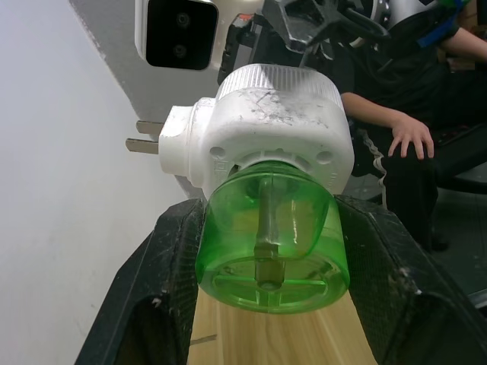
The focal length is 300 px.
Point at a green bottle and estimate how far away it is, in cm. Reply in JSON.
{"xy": [271, 255], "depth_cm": 7.1}
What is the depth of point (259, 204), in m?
0.079
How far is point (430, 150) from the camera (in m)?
0.836
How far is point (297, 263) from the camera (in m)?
0.073
